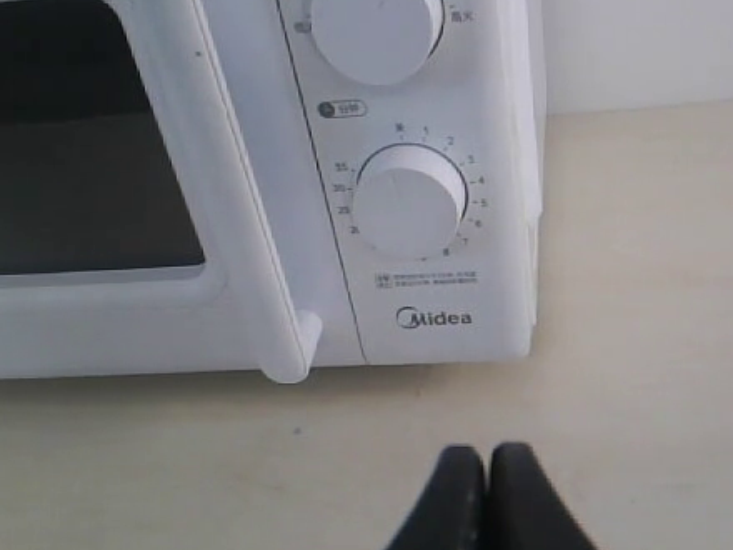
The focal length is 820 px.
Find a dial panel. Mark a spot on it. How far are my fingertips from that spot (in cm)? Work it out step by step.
Where the fingertips would meet: at (487, 502), depth ≈ 12.0 cm
Dial panel: at (412, 202), depth ≈ 32.7 cm
Ahead = object depth − fingertip depth = 32.7 − 12.0 = 20.7 cm
Right of the fingertips ≈ -3.1 cm
Down from the fingertips ≈ -6.5 cm
Total distance = √(ahead² + right² + down²) = √(20.7² + (-3.1)² + (-6.5)²) = 21.9 cm
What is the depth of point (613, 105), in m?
0.668
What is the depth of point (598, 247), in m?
0.507
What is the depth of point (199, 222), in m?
0.352
